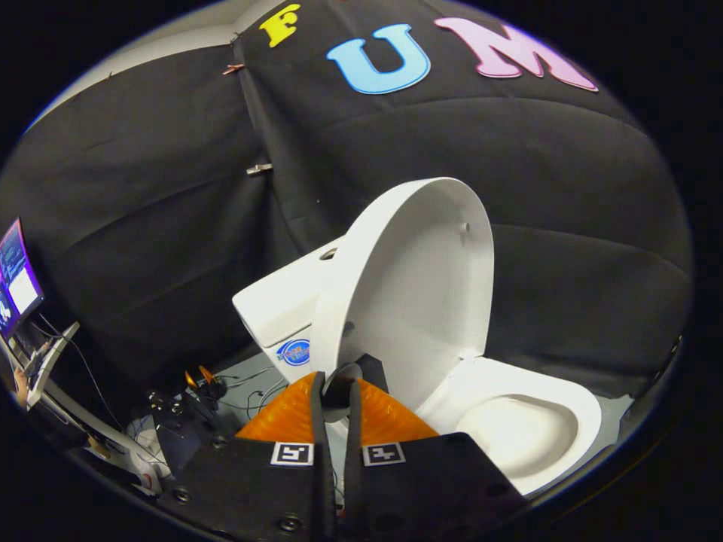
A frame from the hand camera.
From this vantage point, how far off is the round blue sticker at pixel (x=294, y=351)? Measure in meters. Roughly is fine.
0.24 m
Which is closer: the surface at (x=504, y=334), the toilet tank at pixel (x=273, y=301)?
the toilet tank at pixel (x=273, y=301)
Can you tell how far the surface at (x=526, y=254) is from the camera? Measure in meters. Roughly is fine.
0.52 m
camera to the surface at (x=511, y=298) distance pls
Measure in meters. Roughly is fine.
0.60 m
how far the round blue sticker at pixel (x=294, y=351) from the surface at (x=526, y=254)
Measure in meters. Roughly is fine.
0.58 m
